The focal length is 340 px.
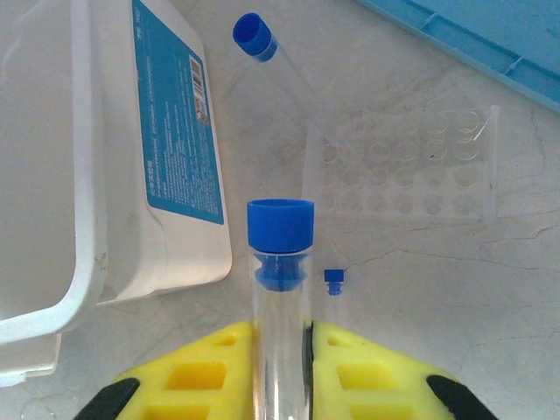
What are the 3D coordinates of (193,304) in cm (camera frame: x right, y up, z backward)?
(-8.1, -9.3, -34.0)

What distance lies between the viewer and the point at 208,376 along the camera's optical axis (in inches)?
2.80

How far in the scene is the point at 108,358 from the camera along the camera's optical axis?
37.7 cm

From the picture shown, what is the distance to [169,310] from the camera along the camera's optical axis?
1.154ft

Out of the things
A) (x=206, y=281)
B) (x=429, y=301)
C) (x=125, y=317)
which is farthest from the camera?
(x=125, y=317)

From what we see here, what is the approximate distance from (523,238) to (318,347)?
0.738 ft

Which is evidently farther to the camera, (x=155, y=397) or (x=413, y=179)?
(x=413, y=179)

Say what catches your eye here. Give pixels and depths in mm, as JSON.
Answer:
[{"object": "capped tube", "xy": [280, 289], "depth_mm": 78}, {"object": "rack", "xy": [411, 171], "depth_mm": 270}]

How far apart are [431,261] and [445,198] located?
0.159 ft

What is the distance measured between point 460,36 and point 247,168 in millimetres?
210

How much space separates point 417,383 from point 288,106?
29.9cm

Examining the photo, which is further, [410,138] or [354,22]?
[354,22]

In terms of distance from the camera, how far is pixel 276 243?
0.250 ft

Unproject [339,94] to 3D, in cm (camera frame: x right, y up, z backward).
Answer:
(5.8, 10.5, -30.8)

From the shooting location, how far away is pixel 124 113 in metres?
0.228

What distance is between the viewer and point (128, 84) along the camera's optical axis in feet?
0.784

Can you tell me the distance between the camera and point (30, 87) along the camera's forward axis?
1.258 feet

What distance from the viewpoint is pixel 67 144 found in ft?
1.357
